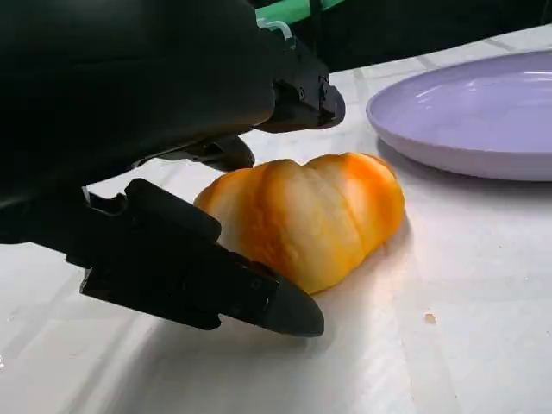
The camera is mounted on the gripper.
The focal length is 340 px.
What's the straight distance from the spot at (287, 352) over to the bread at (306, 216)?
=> About 5.0 cm
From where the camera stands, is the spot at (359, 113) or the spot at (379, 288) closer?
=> The spot at (379, 288)
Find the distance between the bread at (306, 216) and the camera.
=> About 12.6 cm
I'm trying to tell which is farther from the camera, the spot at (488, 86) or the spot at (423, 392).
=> The spot at (488, 86)
